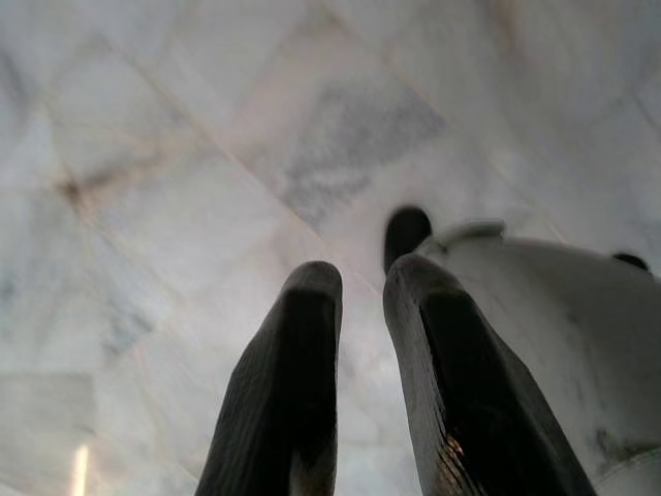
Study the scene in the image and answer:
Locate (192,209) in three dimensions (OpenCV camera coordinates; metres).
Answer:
(-0.222, -0.059, 0.661)

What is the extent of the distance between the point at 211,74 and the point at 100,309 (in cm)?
42.6

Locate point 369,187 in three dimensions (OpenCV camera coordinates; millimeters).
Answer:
(52, -88, 625)

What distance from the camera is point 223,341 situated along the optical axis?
2.265 ft

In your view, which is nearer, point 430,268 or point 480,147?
point 430,268

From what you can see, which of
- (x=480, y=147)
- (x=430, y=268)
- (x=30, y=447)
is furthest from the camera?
(x=30, y=447)

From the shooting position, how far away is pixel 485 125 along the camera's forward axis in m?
0.598

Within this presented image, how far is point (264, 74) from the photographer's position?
24.29 inches

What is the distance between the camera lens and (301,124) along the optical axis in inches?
24.50

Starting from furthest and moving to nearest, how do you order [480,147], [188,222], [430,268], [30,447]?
[30,447]
[188,222]
[480,147]
[430,268]

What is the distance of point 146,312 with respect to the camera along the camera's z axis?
69.8 cm

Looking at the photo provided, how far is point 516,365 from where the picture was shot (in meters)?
0.067

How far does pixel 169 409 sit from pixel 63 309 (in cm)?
25.0

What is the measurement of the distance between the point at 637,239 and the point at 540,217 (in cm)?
14.3

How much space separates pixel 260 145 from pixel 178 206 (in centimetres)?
16.5

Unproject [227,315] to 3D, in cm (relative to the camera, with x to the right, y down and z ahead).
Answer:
(-17.2, 11.1, 68.3)

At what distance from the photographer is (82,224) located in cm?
68.7

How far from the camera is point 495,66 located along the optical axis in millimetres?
586

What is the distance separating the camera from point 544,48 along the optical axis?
22.72 inches

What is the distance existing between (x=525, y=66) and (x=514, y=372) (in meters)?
0.631

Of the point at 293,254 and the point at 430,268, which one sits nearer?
the point at 430,268

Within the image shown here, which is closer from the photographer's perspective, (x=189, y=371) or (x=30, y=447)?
(x=189, y=371)

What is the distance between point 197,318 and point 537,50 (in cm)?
64.7
